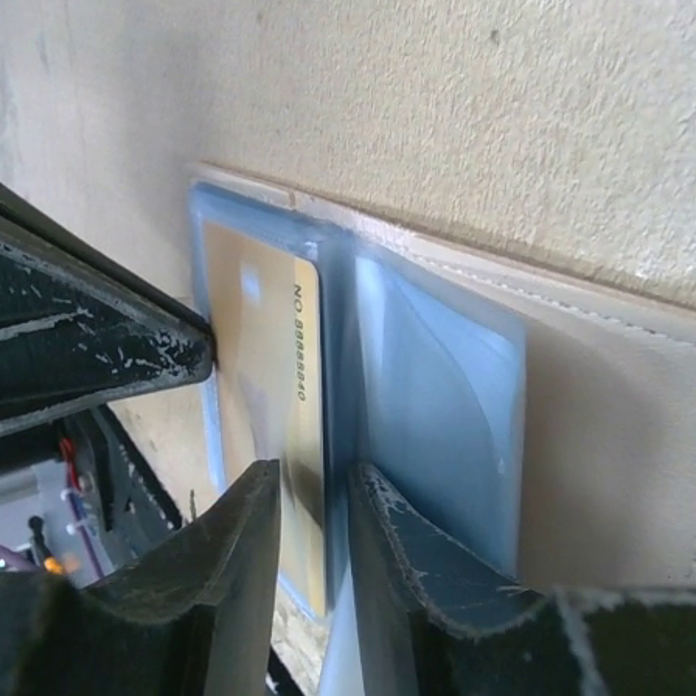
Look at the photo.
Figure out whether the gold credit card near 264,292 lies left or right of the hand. Going by the photo, left.
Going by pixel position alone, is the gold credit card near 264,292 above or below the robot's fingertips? The gold credit card near 264,292 appears above the robot's fingertips in the picture.
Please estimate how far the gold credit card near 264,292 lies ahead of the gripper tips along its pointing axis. 0.031 m from the fingertips.
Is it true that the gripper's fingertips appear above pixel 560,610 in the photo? Yes.
